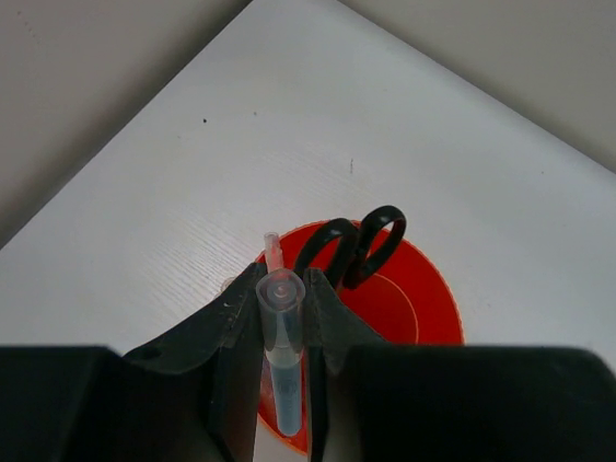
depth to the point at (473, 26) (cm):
45.5
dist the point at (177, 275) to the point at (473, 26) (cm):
39.6
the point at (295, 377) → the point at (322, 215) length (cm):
25.8
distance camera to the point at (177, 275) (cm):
34.4
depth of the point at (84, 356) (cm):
3.4
